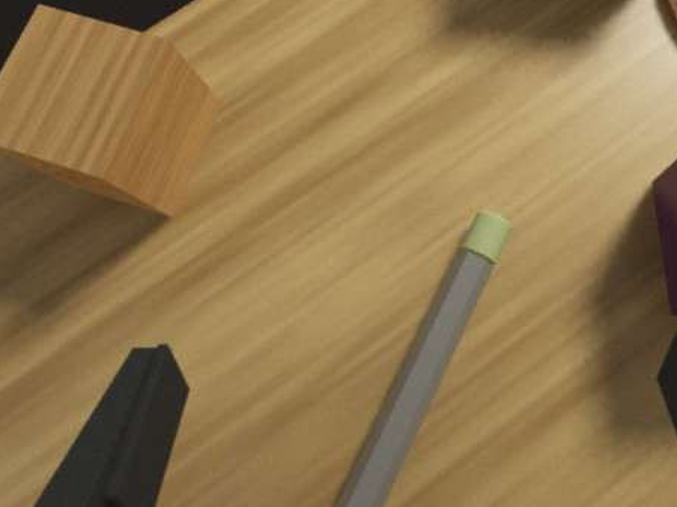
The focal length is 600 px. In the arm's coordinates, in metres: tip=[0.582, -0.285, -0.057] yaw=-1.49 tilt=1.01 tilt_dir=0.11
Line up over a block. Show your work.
Block: pixel (100, 109)
Spot straight below the gripper: (427, 362)
Error right in the image ≈ -0.077 m
Error up in the image ≈ 0.060 m
Image right, in the arm's axes = (cos(yaw), sin(yaw)) = (cos(-1.49), sin(-1.49)) = (0.081, -0.997)
Image up, in the arm's axes = (-sin(yaw), cos(yaw)) = (0.997, 0.081)
Move = error right × image right + error up × image up = -0.077 × (0.081, -0.997) + 0.060 × (0.997, 0.081) = (0.054, 0.082) m
New position = tip + move = (0.582, -0.285) + (0.054, 0.082) = (0.636, -0.203) m
Length of the move = √(0.054² + 0.082²) = 0.098 m
Lined up before moving (within 0.02 m)? 0.098 ≥ 0.02, so no
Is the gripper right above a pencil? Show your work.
Pencil: pixel (417, 382)
Spot straight below the gripper: (427, 362)
Error right in the image ≈ -0.002 m
Error up in the image ≈ -0.005 m
Image right, in the arm's axes = (cos(yaw), sin(yaw)) = (cos(-1.49), sin(-1.49)) = (0.081, -0.997)
Image up, in the arm's axes = (-sin(yaw), cos(yaw)) = (0.997, 0.081)
Move = error right × image right + error up × image up = -0.002 × (0.081, -0.997) + (-0.005) × (0.997, 0.081) = (-0.005, 0.002) m
New position = tip + move = (0.582, -0.285) + (-0.005, 0.002) = (0.577, -0.283) m
Length of the move = √((-0.005)² + 0.002²) = 0.005 m
Lined up (within 0.02 m)? 0.005 < 0.02, so yes
